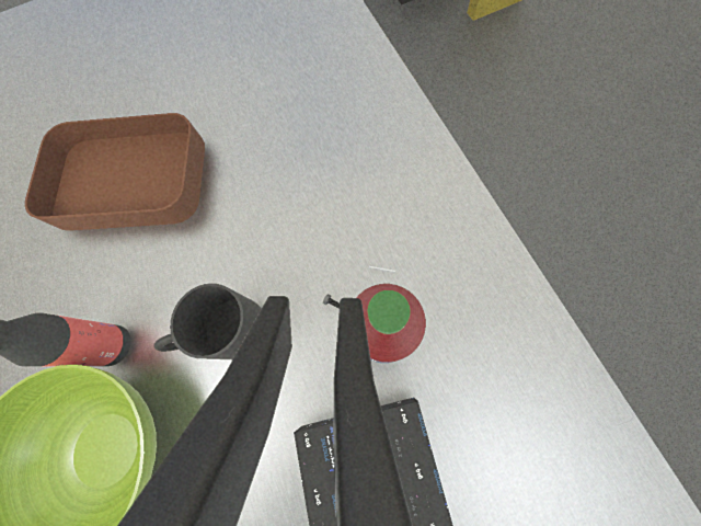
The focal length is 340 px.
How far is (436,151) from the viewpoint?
49.3cm

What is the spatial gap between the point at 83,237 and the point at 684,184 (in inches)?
73.29

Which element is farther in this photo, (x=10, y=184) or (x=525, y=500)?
(x=10, y=184)

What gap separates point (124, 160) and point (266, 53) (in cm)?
29.4

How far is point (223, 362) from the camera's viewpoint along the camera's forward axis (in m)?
0.426

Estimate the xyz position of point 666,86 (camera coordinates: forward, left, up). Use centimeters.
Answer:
(141.4, -133.2, 74.6)

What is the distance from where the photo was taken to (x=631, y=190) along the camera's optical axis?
1.289 meters

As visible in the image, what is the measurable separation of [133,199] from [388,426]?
477 mm

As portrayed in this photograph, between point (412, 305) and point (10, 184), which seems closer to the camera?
point (412, 305)

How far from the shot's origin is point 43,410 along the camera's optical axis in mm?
392

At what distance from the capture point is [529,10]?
1.590 m

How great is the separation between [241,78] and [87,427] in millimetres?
551

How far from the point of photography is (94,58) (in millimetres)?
600

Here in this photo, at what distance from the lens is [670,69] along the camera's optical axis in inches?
56.52

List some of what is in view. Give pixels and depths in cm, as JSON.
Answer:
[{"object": "bowl", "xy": [72, 448], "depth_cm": 40.4}, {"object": "mug", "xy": [209, 322], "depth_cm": 43.8}, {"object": "tray", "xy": [117, 172], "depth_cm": 52.0}, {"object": "bolt", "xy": [331, 301], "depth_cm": 42.9}, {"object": "box", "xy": [408, 459], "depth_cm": 34.1}, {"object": "bottle", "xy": [391, 320], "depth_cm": 23.5}]

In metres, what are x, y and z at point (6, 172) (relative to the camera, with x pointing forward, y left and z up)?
(0.539, 0.554, 0.145)

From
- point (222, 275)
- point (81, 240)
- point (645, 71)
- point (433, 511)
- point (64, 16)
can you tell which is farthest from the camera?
point (645, 71)

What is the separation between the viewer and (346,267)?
0.450 meters
